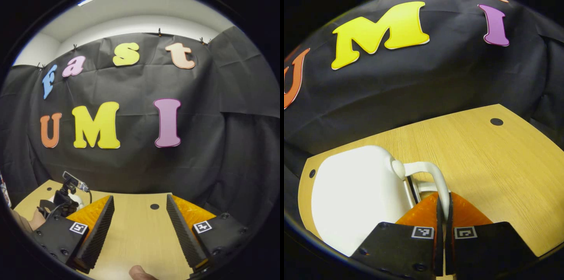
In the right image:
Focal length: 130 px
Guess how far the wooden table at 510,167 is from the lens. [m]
0.262
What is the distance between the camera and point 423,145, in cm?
38.5
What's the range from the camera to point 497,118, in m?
0.424
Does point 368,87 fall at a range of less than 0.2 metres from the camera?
No
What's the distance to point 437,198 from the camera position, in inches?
4.9
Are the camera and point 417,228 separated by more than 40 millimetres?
Yes
